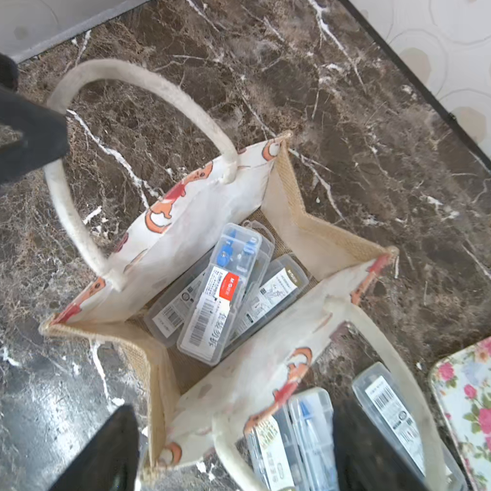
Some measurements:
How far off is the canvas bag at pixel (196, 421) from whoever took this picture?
24.2cm
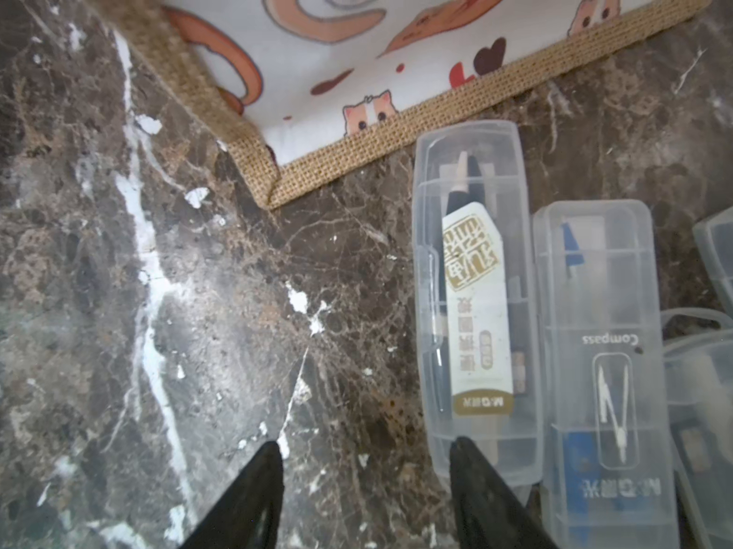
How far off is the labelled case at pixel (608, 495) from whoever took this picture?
11.5cm
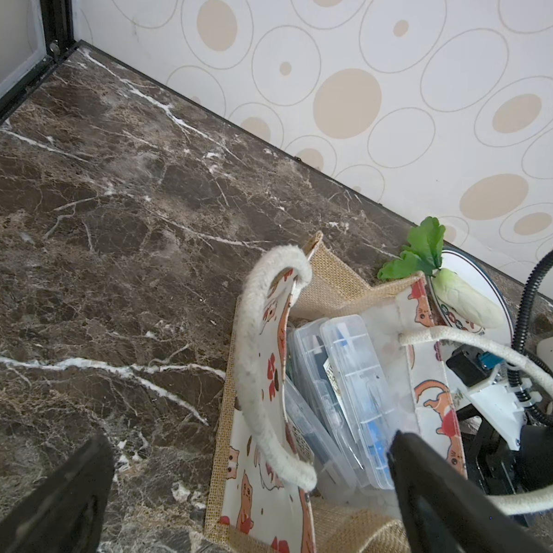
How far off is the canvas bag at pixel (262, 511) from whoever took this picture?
22.2cm
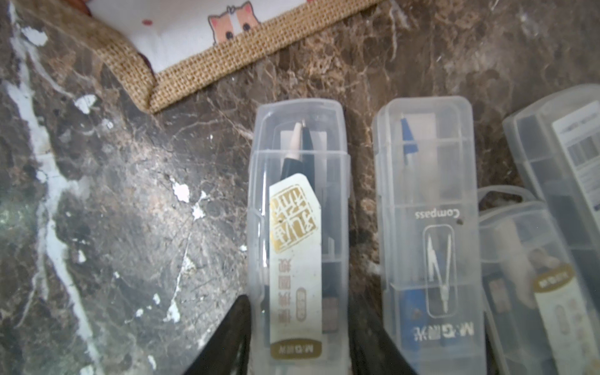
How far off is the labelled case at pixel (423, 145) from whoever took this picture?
9.9cm
